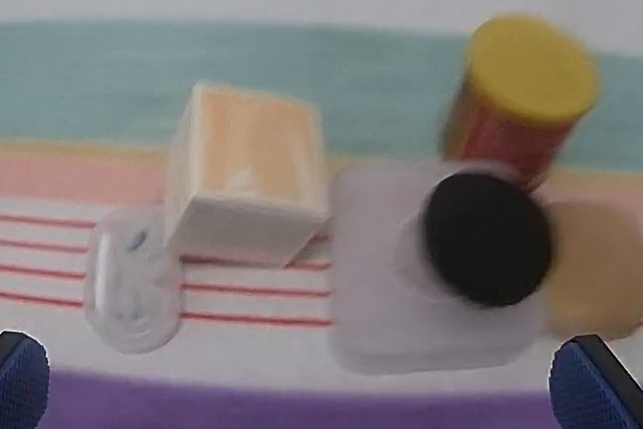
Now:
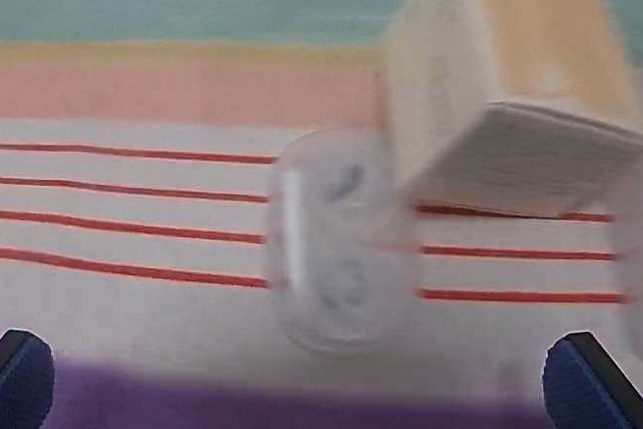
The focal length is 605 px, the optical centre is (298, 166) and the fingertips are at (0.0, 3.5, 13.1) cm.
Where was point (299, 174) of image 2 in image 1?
[109, 235]
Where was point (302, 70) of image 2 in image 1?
[123, 163]
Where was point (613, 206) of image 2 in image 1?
[333, 258]
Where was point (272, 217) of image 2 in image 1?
[90, 262]
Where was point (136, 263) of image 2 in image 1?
[9, 290]
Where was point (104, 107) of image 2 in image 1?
out of view
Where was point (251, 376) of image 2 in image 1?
[73, 362]
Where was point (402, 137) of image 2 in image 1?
[167, 212]
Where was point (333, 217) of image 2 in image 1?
[129, 263]
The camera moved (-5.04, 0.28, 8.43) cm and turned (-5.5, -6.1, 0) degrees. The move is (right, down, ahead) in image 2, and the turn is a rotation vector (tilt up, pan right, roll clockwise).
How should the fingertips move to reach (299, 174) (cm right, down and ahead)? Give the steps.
In image 1: (109, 235)
Lens distortion: too large to triangulate
Depth ~ 15.6 cm
Right of the camera = (x - centre x) * depth / focal length = (299 - 298) * 15.6 / 605 = 0.0 cm
Down from the camera = (y - centre y) * depth / focal length = (174 - 166) * 15.6 / 605 = 0.2 cm
From the fingertips = (right, down, depth) - fingertips = (0.0, 0.2, 15.6) - (0.0, 3.5, 13.1) = (0.0, -3.3, 2.5) cm
Between the fingers? no
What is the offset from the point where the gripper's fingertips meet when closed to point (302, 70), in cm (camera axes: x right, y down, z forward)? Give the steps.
In image 1: (123, 163)
Lens distortion: small
Corrected for the turn = (123, 163) rotated by (5.5, 6.1, 0) degrees = (190, 105)
Disparity in x = 190 - 302 = -112 px
Pixels from centre = 190 - 298 = -108 px
Depth = (focal length * move right - pixels from centre * move ahead) / disparity = (605 * (-5.04) - (-108) * 8.43) / (-112) = (-3049.2 - (-910.44)) / (-112) = -2138.76 / (-112) = 19.1 cm
Right of the camera = (x - centre x) * depth / focal length = (302 - 298) * 19.1 / 605 = 0.1 cm
Down from the camera = (y - centre y) * depth / focal length = (70 - 166) * 19.1 / 605 = -3.0 cm
From the fingertips = (right, down, depth) - fingertips = (0.1, -3.0, 19.1) - (0.0, 3.5, 13.1) = (0.1, -6.5, 6.0) cm
Between the fingers? no
